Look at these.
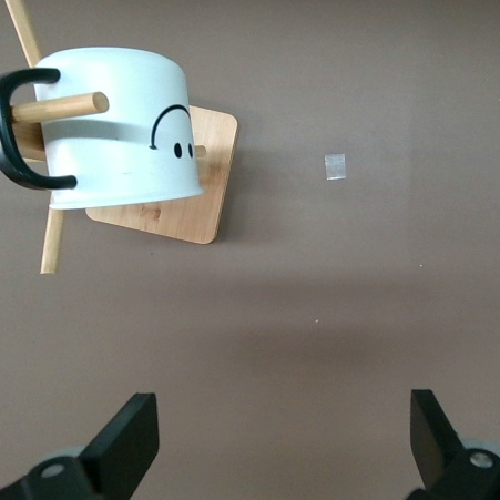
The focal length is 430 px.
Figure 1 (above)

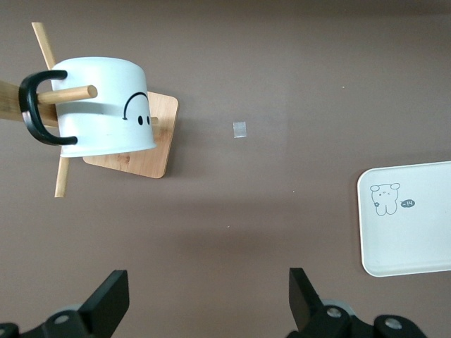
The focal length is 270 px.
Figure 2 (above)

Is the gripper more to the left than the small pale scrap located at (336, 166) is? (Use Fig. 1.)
Yes.
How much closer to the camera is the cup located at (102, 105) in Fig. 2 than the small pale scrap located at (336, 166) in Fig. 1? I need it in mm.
285
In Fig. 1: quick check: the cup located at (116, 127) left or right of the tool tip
left
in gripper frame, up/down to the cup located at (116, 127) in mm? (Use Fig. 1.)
117 up
